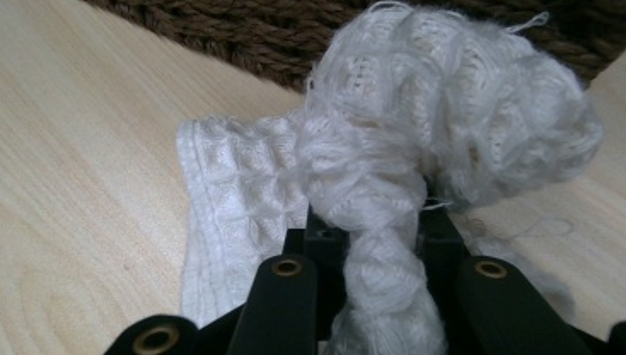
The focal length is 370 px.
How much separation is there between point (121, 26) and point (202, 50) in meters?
0.040

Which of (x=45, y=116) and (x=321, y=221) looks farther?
(x=45, y=116)

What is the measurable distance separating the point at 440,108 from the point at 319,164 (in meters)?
0.029

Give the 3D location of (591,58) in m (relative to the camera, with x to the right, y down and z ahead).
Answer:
(0.055, -0.023, 0.070)

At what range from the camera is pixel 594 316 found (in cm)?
10.3

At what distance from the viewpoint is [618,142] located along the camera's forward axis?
0.391 ft

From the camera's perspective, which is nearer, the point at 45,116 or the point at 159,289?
the point at 159,289

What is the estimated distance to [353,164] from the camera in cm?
8.2

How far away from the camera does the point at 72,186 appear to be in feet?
0.438

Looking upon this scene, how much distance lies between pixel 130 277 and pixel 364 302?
84mm

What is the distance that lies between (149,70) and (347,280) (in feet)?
0.386

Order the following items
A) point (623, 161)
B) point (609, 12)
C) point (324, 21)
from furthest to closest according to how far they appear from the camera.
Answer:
point (623, 161) > point (324, 21) > point (609, 12)

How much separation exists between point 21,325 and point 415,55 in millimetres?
140

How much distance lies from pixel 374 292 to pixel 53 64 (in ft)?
0.511

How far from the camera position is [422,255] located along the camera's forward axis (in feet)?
0.257

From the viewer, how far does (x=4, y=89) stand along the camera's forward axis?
150 millimetres

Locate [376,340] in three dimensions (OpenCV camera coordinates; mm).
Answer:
(12, 31, 69)

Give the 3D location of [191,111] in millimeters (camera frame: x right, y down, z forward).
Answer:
(-44, -24, 139)

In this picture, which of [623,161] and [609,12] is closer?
[609,12]

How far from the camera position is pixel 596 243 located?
0.110 meters

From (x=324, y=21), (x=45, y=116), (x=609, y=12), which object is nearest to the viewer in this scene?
(x=609, y=12)

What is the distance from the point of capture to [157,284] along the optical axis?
0.119m

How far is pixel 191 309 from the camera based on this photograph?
3.71 inches
